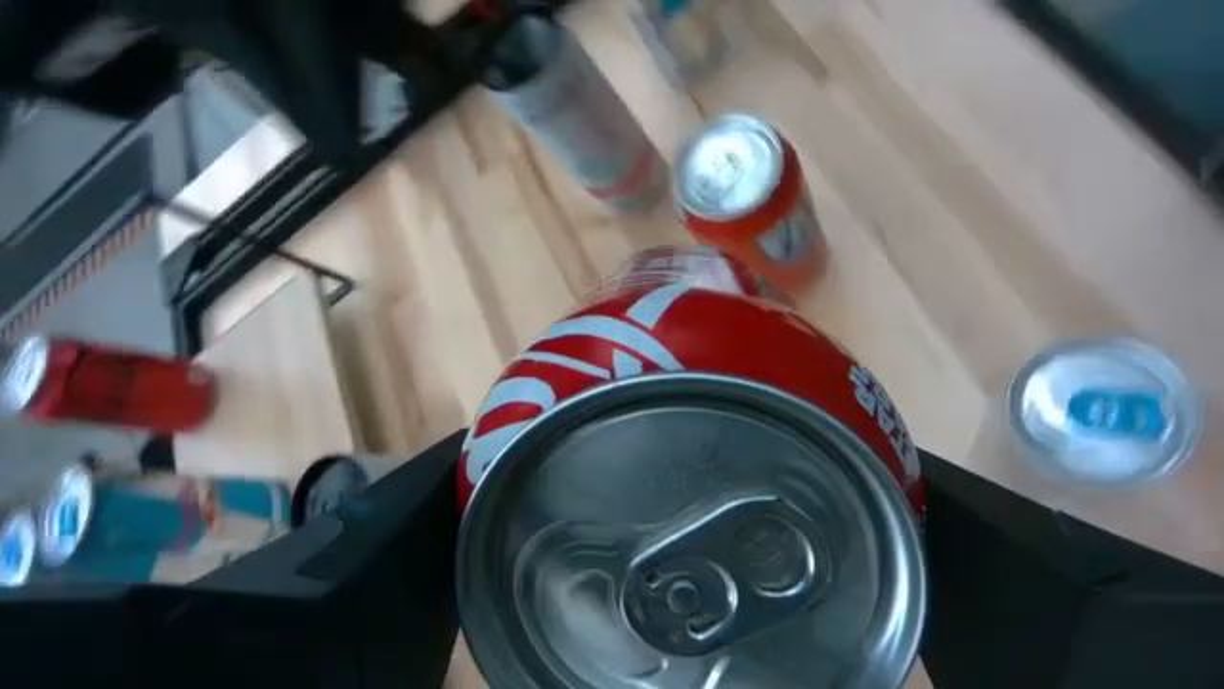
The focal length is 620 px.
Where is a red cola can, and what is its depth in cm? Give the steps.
Pixel: (69, 379)
Edge pixels: (104, 423), (112, 347)
Span in pixels = √((112 - 104)² + (423 - 347)²) = 76 px
True span ≈ 5.8 cm
Depth = focal length × true span / span in pixels = 620 × 5.8 / 76 = 47.3 cm
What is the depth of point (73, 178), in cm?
271.5
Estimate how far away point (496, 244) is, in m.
0.508
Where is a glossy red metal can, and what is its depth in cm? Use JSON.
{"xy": [681, 316], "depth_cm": 8.0}
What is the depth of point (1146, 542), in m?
0.291
